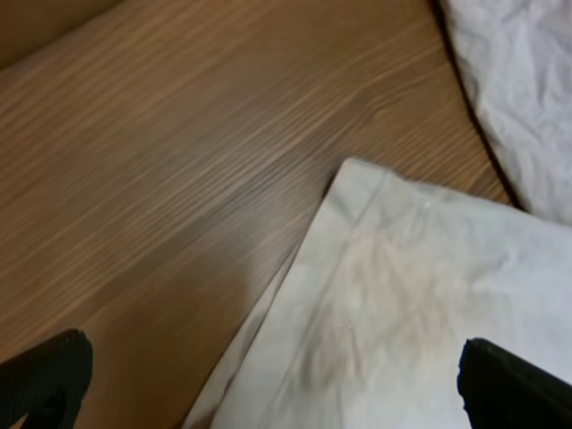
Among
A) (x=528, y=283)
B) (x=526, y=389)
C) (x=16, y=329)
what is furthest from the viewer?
(x=528, y=283)

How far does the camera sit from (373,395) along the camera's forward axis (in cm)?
26.0

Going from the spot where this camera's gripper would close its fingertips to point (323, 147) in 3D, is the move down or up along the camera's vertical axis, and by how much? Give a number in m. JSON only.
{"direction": "up", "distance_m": 0.082}

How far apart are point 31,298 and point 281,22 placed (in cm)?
25.8

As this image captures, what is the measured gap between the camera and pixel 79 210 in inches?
9.93

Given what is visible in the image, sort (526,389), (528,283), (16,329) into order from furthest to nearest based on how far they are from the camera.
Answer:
(528,283) → (16,329) → (526,389)

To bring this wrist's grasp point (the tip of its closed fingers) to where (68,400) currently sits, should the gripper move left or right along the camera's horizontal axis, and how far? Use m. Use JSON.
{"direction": "left", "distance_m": 0.046}

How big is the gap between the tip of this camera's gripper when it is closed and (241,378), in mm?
174

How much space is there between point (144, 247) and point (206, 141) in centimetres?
8.4

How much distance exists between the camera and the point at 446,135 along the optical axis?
29.4cm

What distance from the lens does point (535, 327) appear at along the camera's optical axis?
281 mm

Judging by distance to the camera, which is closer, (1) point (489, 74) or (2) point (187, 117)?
(2) point (187, 117)

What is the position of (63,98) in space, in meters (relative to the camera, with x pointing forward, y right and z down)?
(0.261, -0.153, -0.080)

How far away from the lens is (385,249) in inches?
10.83

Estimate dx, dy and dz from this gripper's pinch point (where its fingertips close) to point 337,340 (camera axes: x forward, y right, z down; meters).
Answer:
(0.167, 0.038, 0.051)

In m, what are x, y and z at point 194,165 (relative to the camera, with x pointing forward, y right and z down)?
(0.266, -0.063, -0.034)

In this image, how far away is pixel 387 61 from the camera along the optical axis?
0.296m

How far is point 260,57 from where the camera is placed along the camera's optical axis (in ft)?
0.928

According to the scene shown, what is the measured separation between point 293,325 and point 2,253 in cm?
19.5

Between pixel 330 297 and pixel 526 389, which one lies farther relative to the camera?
pixel 330 297

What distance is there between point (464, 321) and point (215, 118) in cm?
22.7

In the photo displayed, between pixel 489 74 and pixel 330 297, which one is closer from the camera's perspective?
pixel 330 297

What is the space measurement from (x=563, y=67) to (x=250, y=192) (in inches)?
10.57

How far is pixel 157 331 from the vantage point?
0.249 metres

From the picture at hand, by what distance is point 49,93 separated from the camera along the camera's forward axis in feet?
0.853

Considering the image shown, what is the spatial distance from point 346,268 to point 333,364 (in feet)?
0.211

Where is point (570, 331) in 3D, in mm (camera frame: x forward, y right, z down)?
(284, 208, 86)
